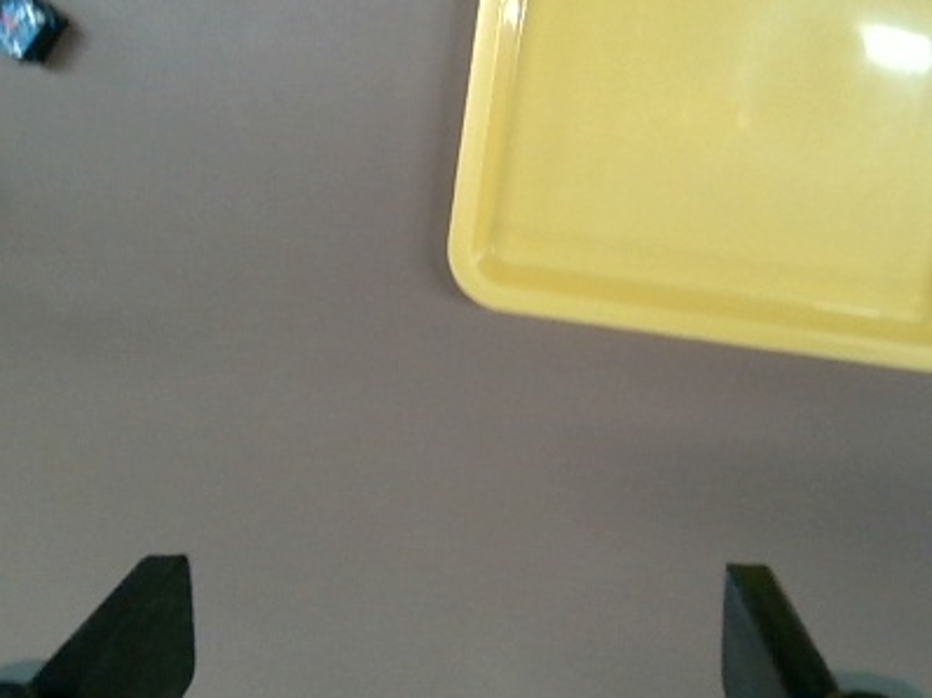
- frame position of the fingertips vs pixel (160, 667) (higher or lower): higher
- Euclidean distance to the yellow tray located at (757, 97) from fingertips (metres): 0.442
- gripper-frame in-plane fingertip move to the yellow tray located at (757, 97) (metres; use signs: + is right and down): 0.155, -0.108
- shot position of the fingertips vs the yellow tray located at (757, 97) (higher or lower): lower
